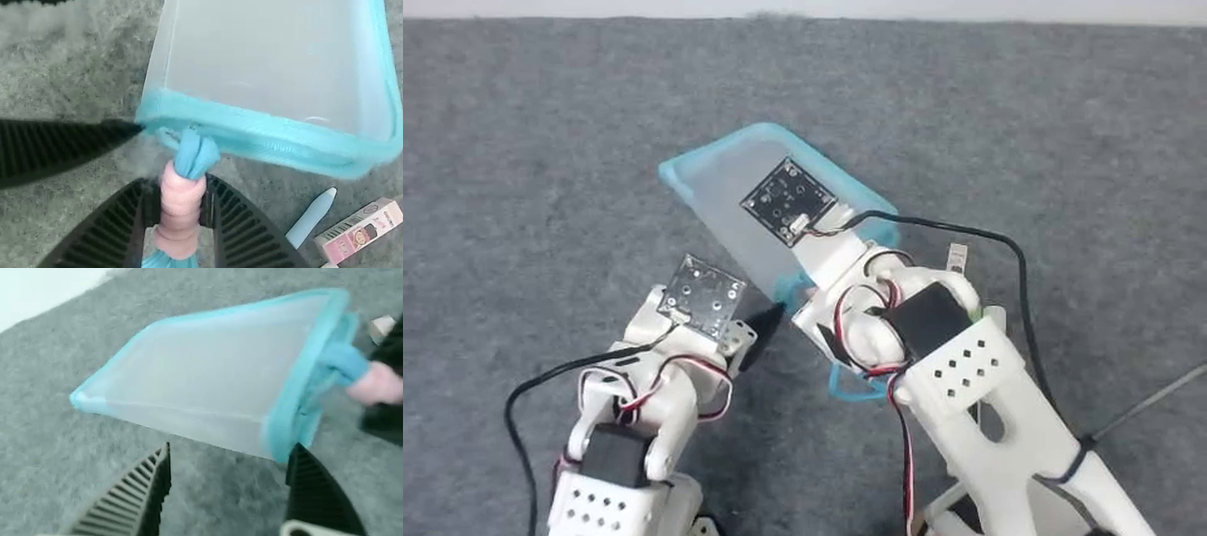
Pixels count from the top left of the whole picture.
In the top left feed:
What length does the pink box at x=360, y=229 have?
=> About 0.059m
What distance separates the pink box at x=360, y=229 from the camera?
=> About 0.229m
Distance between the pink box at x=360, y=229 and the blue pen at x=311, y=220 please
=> About 0.031m
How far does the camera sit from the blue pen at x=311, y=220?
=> About 0.235m
